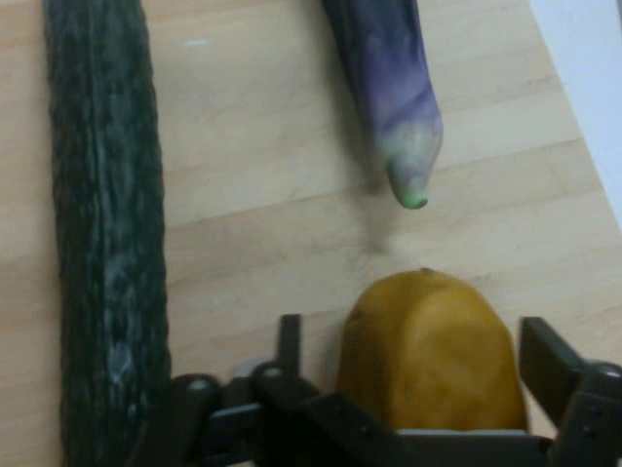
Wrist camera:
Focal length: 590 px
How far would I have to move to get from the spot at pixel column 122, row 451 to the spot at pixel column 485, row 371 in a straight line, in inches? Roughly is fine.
4 in

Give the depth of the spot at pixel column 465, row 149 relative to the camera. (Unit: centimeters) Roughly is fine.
25 cm

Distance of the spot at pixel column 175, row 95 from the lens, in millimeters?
249 mm

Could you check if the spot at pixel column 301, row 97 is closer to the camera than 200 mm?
no

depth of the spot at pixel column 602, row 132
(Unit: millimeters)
260 mm

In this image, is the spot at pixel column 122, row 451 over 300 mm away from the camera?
no

